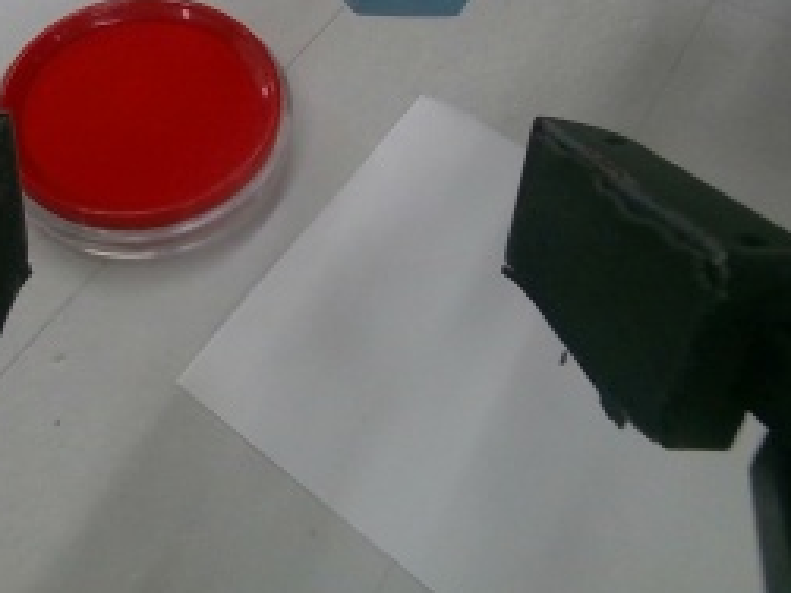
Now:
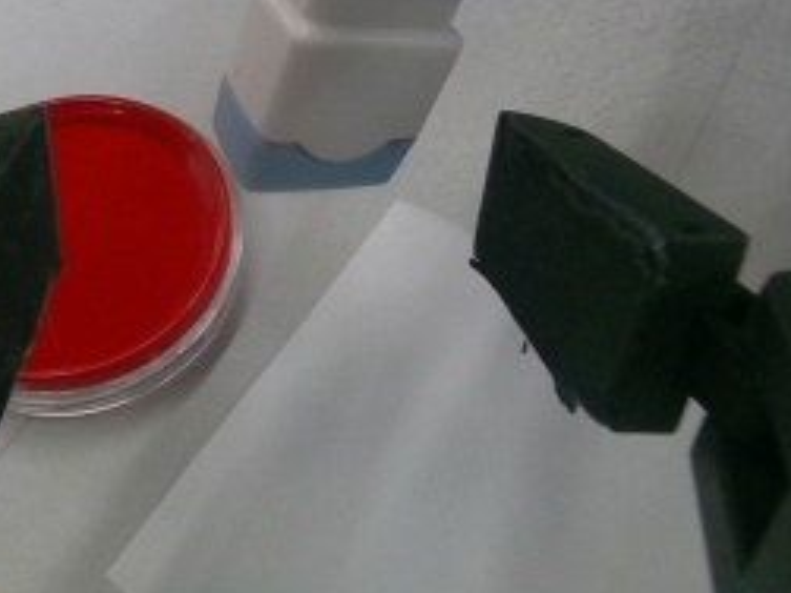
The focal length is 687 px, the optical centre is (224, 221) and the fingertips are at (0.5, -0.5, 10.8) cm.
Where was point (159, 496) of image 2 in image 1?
[217, 323]
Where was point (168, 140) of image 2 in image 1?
[216, 31]
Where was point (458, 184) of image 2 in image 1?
[475, 84]
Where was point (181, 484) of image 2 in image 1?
[236, 313]
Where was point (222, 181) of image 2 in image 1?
[270, 62]
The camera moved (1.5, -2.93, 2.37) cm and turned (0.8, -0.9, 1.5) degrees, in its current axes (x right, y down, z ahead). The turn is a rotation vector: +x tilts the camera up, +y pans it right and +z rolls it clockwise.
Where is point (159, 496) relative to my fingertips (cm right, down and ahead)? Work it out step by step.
In image 1: (217, 323)
Lens distortion: small
With the camera's turn undone = (217, 323) rotated by (-0.8, 0.9, -1.5) degrees = (231, 333)
Parallax in y = 333 − 496 = -163 px
Pixels from centre = 333 − 221 = 112 px
Depth = (focal length × move down − pixels from centre × move ahead) ÷ parallax = (687 × (-2.93) − 112 × 2.37) ÷ (-163) = (-2012.91 − 265.44) ÷ (-163) = -2278.35 ÷ (-163) = 14.0 cm
Right of the camera = (x − centre x) × depth ÷ focal length = (159 − 224) × 14.0 ÷ 687 = -1.3 cm
Down from the camera = (y − centre y) × depth ÷ focal length = (496 − 221) × 14.0 ÷ 687 = 5.6 cm
Offset = (right, down, depth) − fingertips = (-1.3, 5.6, 14.0) − (0.5, -0.5, 10.8) = (-1.8, 6.1, 3.2) cm
Between the fingers? no
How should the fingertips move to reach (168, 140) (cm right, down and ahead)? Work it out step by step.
In image 1: (216, 31)
Lens distortion: small
With the camera's turn undone = (216, 31) rotated by (-0.8, 0.9, -1.5) degrees = (222, 41)
Parallax in y = 41 − 140 = -99 px
Pixels from centre = 41 − 221 = -180 px
Depth = (focal length × move down − pixels from centre × move ahead) ÷ parallax = (687 × (-2.93) − (-180) × 2.37) ÷ (-99) = (-2012.91 − (-426.6)) ÷ (-99) = -1586.31 ÷ (-99) = 16.0 cm
Right of the camera = (x − centre x) × depth ÷ focal length = (168 − 224) × 16.0 ÷ 687 = -1.3 cm
Down from the camera = (y − centre y) × depth ÷ focal length = (140 − 221) × 16.0 ÷ 687 = -1.9 cm
Offset = (right, down, depth) − fingertips = (-1.3, -1.9, 16.0) − (0.5, -0.5, 10.8) = (-1.8, -1.4, 5.2) cm
Between the fingers? no
